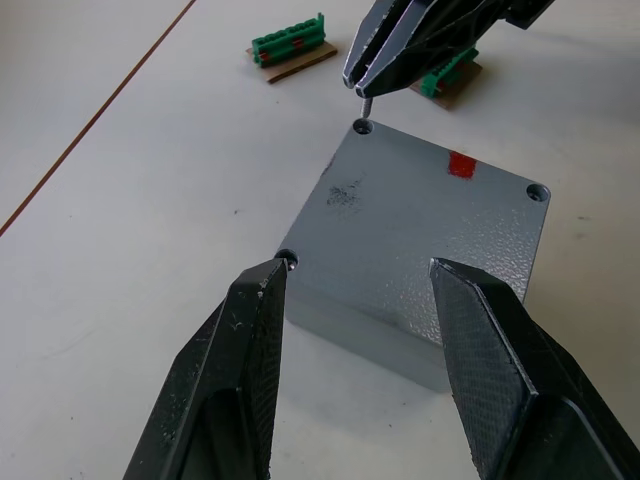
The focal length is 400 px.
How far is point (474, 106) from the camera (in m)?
0.227
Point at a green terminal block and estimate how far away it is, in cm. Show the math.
Pixel: (281, 45)
Endpoints: (254, 55), (323, 28)
Apparent size = √((323 - 254)² + (55 - 28)²) = 74 px
Physical size ≈ 4.6 cm
Distance = focal length × physical size / apparent size = 400 × 4.6 / 74 = 24.9 cm
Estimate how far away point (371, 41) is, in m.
0.135
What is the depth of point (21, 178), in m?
0.201
